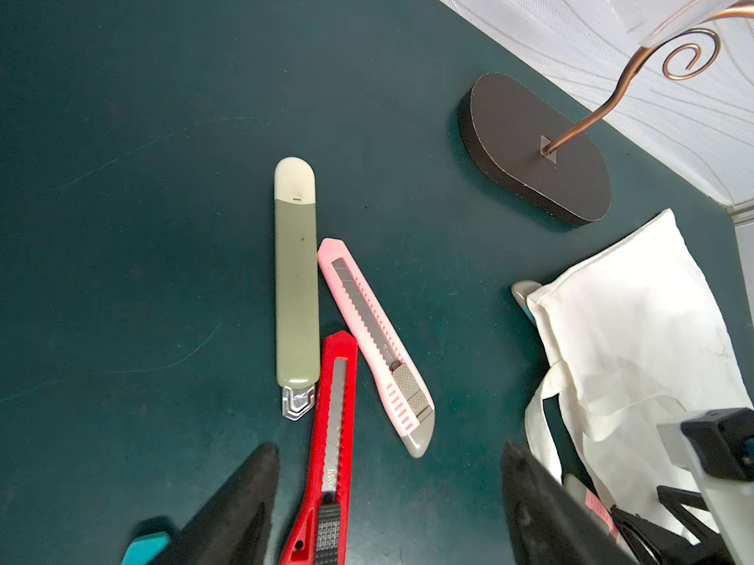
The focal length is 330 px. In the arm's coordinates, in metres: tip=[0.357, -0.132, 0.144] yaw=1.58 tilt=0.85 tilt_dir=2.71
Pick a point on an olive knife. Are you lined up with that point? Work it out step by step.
Olive knife: pixel (297, 290)
Going straight down, the gripper lands at: (300, 420)
Error right in the picture ≈ -0.011 m
Error up in the picture ≈ 0.076 m
Picture right, in the arm's axes = (cos(yaw), sin(yaw)) = (cos(1.58), sin(1.58)) = (-0.009, 1.000)
Picture up, in the arm's axes = (-sin(yaw), cos(yaw)) = (-1.000, -0.009)
Move = error right × picture right + error up × picture up = -0.011 × (-0.009, 1.000) + 0.076 × (-1.000, -0.009) = (-0.076, -0.012) m
Goal = tip + move = (0.357, -0.132) + (-0.076, -0.012) = (0.281, -0.144) m
Distance to move = √((-0.076)² + (-0.012)²) = 0.077 m
Lined up (within 0.02 m)? 0.077 ≥ 0.02, so no
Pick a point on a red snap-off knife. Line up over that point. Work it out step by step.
Red snap-off knife: pixel (333, 436)
Going straight down, the gripper lands at: (300, 420)
Error right in the picture ≈ 0.019 m
Error up in the picture ≈ -0.009 m
Picture right, in the arm's axes = (cos(yaw), sin(yaw)) = (cos(1.58), sin(1.58)) = (-0.009, 1.000)
Picture up, in the arm's axes = (-sin(yaw), cos(yaw)) = (-1.000, -0.009)
Move = error right × picture right + error up × picture up = 0.019 × (-0.009, 1.000) + (-0.009) × (-1.000, -0.009) = (0.009, 0.019) m
Goal = tip + move = (0.357, -0.132) + (0.009, 0.019) = (0.366, -0.113) m
Distance to move = √(0.009² + 0.019²) = 0.021 m
Lined up to begin with (within 0.02 m)? 0.021 ≥ 0.02, so no
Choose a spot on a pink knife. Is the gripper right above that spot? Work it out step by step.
Pink knife: pixel (373, 331)
Going straight down, the gripper lands at: (300, 420)
Error right in the picture ≈ 0.045 m
Error up in the picture ≈ 0.056 m
Picture right, in the arm's axes = (cos(yaw), sin(yaw)) = (cos(1.58), sin(1.58)) = (-0.009, 1.000)
Picture up, in the arm's axes = (-sin(yaw), cos(yaw)) = (-1.000, -0.009)
Move = error right × picture right + error up × picture up = 0.045 × (-0.009, 1.000) + 0.056 × (-1.000, -0.009) = (-0.056, 0.044) m
Goal = tip + move = (0.357, -0.132) + (-0.056, 0.044) = (0.301, -0.088) m
Distance to move = √((-0.056)² + 0.044²) = 0.071 m
Lined up (within 0.02 m)? 0.071 ≥ 0.02, so no
